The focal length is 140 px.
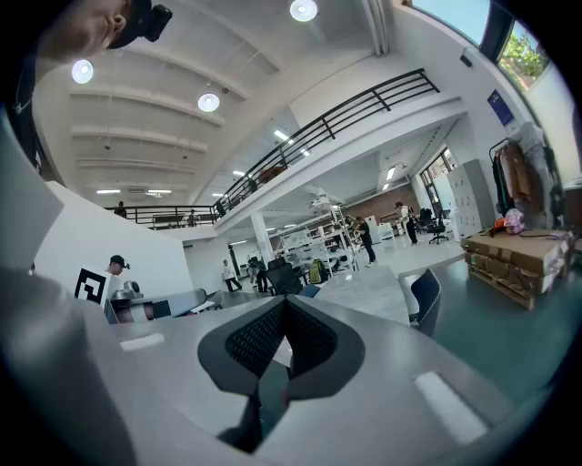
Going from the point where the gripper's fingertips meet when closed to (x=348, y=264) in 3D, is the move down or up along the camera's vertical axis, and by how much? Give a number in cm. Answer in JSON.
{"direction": "down", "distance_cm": 63.0}

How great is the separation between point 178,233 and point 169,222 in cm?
58.0

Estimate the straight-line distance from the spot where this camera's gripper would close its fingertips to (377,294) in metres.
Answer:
0.997

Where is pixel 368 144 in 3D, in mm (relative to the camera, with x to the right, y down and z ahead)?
(1311, -1427, 1912)

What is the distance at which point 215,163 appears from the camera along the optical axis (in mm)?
4720

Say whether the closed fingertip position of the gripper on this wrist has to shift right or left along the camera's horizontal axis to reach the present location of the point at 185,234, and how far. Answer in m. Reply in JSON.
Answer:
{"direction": "left", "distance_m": 3.442}

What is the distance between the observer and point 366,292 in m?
0.890

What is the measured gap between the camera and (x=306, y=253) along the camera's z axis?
2938 mm

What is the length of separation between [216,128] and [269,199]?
3.810 metres

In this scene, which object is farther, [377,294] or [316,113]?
[316,113]

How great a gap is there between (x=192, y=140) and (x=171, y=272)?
480.8 centimetres

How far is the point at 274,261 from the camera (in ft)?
8.027

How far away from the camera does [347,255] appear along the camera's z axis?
253.6 centimetres

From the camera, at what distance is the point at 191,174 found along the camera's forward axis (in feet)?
17.861

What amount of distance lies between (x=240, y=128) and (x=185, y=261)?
4257mm

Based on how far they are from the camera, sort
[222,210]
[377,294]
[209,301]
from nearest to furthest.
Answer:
[377,294]
[209,301]
[222,210]

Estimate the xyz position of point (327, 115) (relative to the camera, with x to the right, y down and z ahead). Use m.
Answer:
(0.761, -2.336, 2.289)

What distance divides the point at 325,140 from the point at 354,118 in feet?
2.406

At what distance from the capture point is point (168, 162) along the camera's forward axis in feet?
13.795

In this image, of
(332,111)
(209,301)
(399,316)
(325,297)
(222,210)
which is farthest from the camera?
(222,210)

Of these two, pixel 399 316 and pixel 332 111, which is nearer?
pixel 399 316

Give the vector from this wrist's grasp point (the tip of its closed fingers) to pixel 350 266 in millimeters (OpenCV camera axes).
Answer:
(1139, 647, 2325)

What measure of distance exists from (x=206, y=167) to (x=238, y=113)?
259.9 cm

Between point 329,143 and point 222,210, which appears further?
point 222,210

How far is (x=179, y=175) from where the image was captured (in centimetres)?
512.4

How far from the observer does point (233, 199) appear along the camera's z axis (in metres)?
4.425

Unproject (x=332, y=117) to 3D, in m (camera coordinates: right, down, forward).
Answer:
(0.858, -2.289, 2.308)
